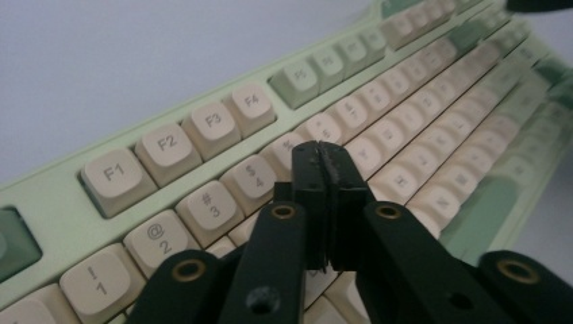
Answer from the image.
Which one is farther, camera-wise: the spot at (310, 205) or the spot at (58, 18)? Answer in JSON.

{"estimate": "spot at (58, 18)"}

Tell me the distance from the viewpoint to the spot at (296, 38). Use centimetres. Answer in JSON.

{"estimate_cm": 21}

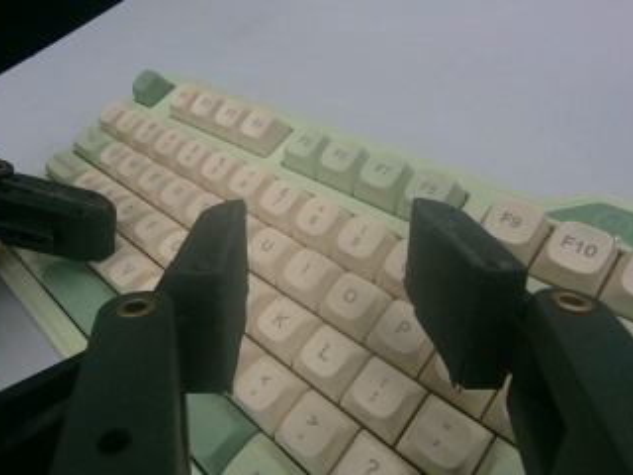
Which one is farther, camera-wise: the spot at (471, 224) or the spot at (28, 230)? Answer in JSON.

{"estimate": "spot at (28, 230)"}

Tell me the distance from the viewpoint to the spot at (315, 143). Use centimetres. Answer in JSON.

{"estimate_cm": 17}

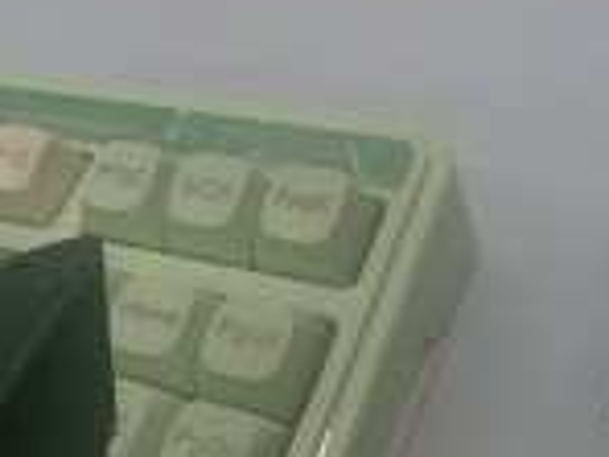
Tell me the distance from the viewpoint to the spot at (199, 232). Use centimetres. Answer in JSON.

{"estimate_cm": 16}

